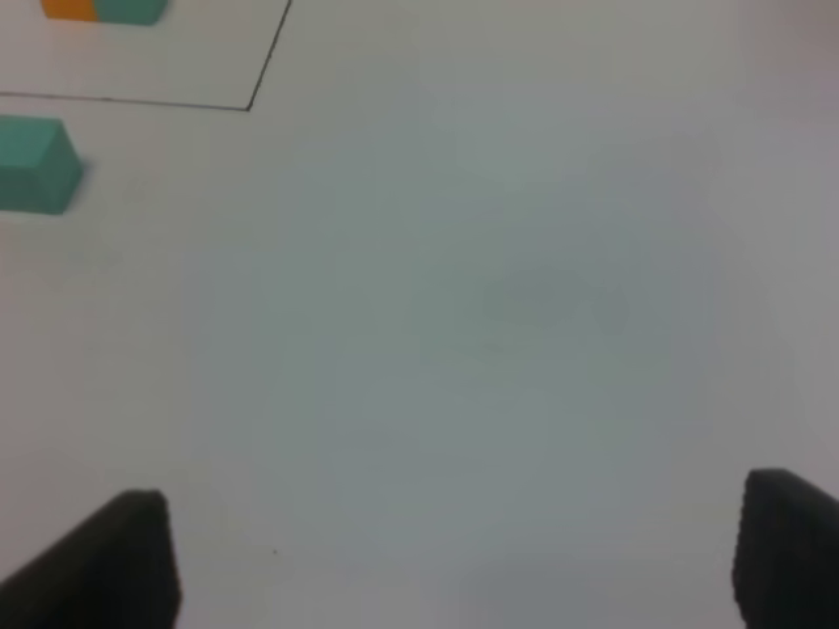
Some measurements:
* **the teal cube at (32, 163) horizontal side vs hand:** left
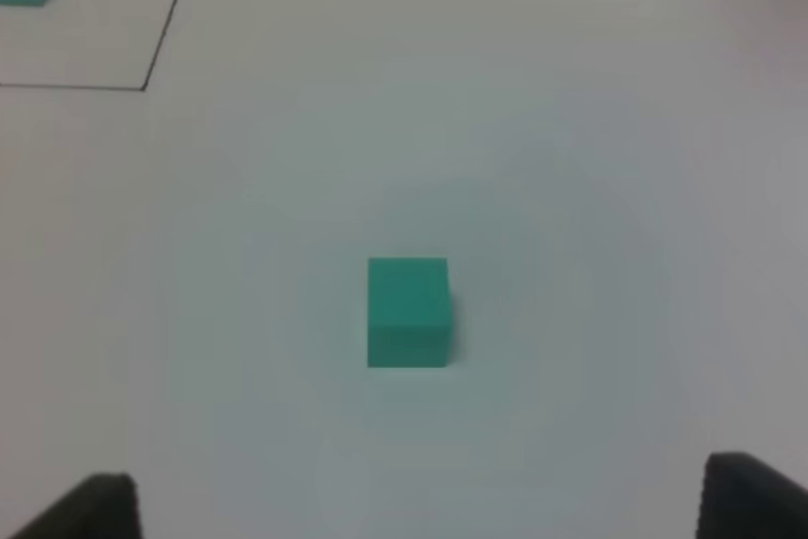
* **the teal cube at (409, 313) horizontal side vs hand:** right
